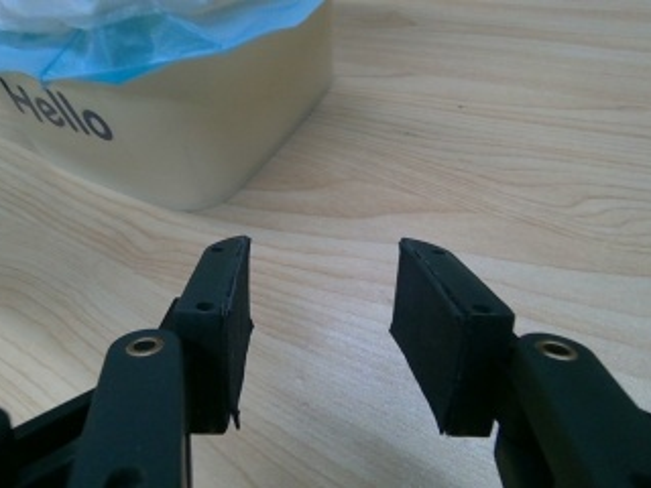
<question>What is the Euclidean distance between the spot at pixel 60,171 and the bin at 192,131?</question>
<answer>0.113 m</answer>
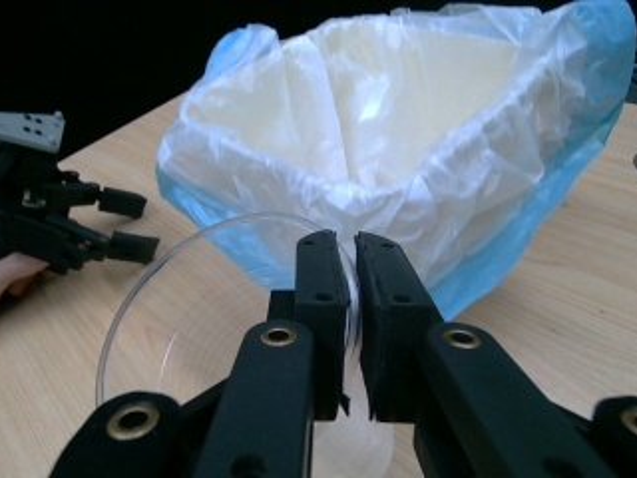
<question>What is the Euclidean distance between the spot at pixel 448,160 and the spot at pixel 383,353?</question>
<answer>0.115 m</answer>
